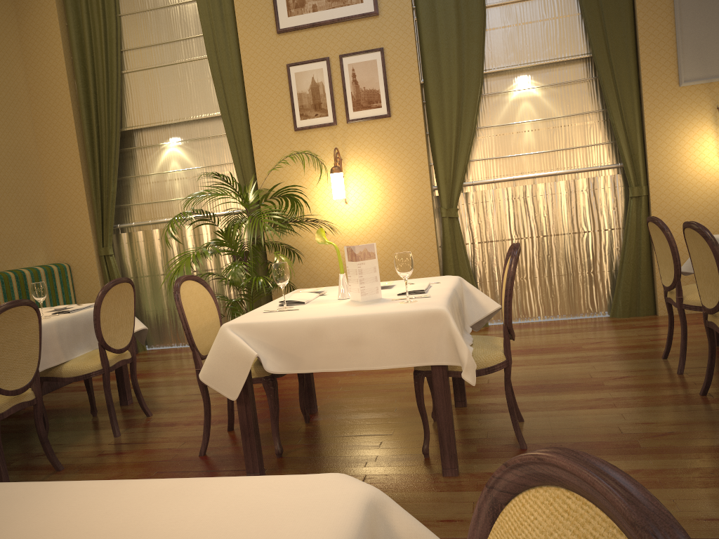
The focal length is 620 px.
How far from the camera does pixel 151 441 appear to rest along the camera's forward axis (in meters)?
3.63

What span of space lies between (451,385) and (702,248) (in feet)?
5.58

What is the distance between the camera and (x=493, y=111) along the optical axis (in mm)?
5695

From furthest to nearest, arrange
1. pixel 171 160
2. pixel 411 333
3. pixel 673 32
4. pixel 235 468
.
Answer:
pixel 171 160, pixel 673 32, pixel 235 468, pixel 411 333

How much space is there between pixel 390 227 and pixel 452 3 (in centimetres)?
204

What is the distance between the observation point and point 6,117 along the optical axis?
608 centimetres

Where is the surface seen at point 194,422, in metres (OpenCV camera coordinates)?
(-1.04, 0.96, 3.91)

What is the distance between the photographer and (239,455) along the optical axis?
3258mm

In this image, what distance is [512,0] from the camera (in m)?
5.45

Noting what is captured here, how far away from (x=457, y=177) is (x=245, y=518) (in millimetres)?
4973

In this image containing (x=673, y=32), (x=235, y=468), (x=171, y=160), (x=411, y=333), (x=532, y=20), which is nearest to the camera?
(x=411, y=333)

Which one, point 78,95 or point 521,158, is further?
point 78,95

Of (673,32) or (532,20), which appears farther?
(532,20)

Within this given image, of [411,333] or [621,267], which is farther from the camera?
[621,267]

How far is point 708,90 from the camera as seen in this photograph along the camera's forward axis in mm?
5106

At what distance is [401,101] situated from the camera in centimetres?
563

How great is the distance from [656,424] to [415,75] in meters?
3.69

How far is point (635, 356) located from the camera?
13.9ft

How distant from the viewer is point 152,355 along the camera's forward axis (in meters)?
6.26

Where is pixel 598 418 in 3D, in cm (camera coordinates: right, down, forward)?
(122, 76, 318)

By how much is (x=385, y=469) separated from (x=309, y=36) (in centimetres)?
424

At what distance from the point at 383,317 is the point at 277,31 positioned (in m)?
4.03

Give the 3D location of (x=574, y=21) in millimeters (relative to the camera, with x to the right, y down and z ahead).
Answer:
(1851, -2142, 5374)
